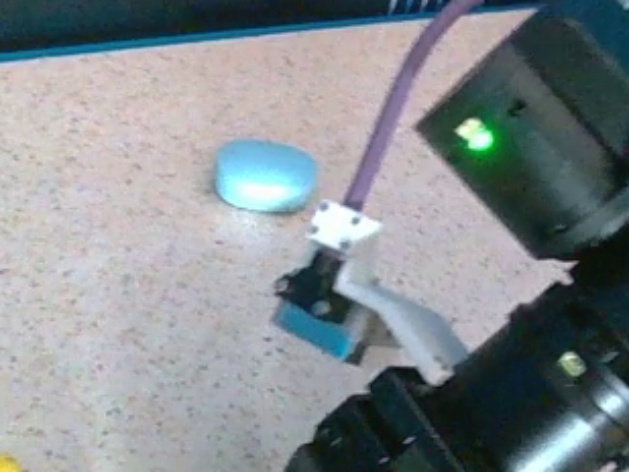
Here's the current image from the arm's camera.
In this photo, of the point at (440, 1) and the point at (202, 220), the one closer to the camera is the point at (202, 220).
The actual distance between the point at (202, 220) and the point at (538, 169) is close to 27.4 cm.
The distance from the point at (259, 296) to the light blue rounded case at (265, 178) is 7.3 cm.
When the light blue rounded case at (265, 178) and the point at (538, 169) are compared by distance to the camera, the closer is the point at (538, 169).
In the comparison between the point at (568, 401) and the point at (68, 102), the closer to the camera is the point at (568, 401).
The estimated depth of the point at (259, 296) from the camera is 43.5 cm.
